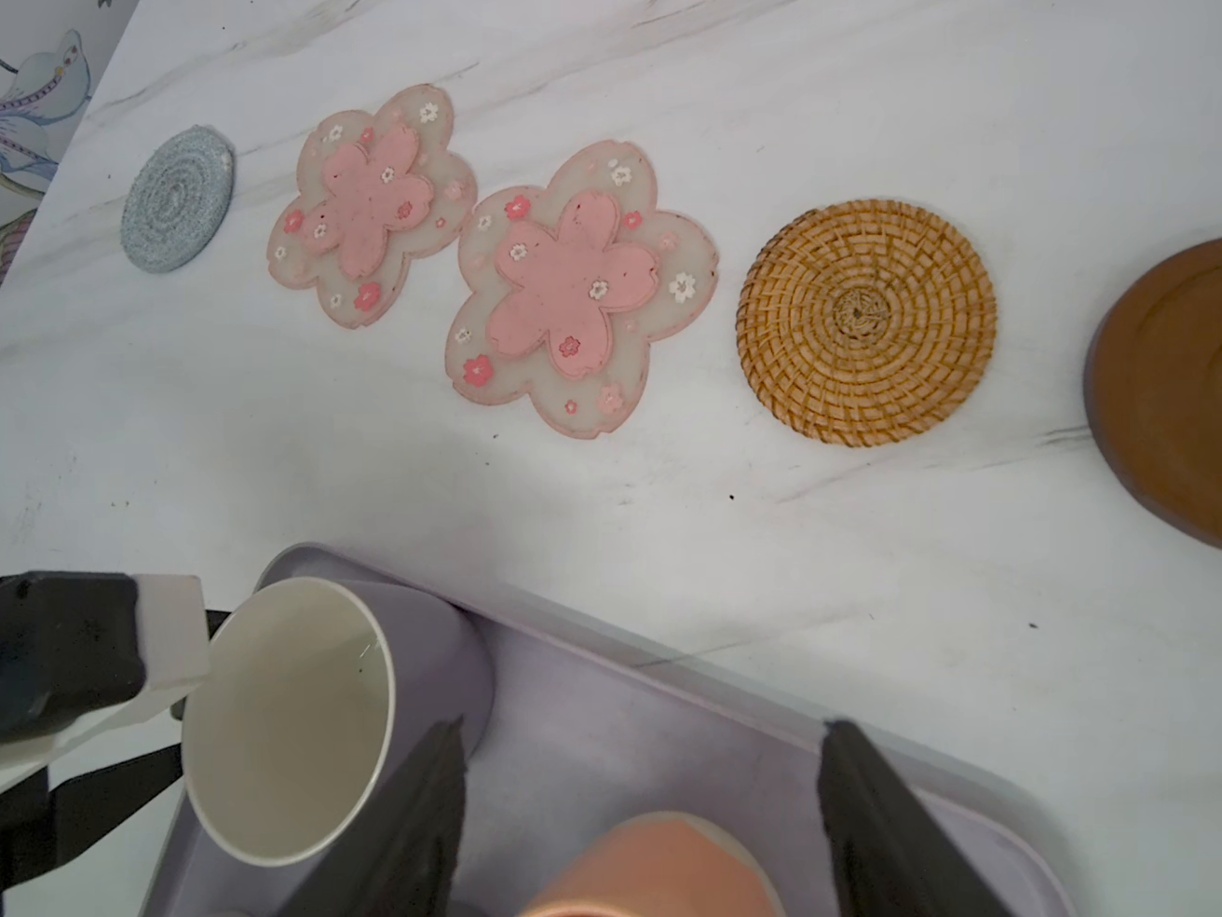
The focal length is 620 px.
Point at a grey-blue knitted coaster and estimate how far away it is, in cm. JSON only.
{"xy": [180, 193], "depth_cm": 45.7}
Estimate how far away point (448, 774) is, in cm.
8.8
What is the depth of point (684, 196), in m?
0.323
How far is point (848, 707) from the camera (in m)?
0.245
